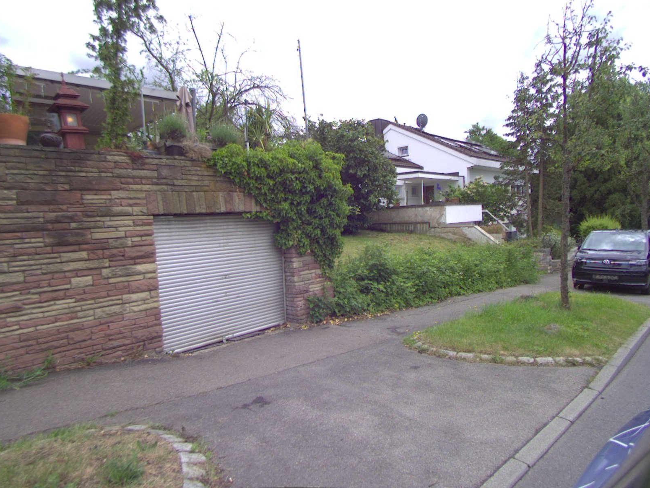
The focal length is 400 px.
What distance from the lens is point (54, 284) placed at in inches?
176

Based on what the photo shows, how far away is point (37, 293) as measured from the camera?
435 cm

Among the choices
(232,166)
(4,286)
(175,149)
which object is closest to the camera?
(4,286)

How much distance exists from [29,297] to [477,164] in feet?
81.9

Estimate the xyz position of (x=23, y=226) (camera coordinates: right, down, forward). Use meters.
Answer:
(-3.34, -0.19, 4.25)

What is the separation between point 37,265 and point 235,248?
9.41 feet

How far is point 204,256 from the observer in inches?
243

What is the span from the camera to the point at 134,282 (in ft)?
16.8

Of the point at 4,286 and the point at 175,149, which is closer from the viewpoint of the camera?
the point at 4,286

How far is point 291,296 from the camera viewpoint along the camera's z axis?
7.40 meters

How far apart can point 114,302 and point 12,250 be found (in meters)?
1.25

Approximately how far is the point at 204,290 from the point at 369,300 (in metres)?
3.56

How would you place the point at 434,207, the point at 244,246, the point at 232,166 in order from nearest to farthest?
the point at 232,166 → the point at 244,246 → the point at 434,207

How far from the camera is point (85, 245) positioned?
473 cm

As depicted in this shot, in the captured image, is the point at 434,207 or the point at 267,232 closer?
the point at 267,232

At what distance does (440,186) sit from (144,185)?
23294mm

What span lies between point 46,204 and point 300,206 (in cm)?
389

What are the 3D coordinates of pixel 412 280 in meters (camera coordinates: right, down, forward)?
(2.02, 0.82, 9.54)

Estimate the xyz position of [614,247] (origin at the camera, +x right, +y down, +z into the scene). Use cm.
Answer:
(858, 10, 1260)

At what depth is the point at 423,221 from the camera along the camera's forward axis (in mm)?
18715

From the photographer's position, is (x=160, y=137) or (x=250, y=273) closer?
(x=160, y=137)

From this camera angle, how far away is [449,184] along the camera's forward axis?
2591cm

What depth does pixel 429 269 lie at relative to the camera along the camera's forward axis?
388 inches
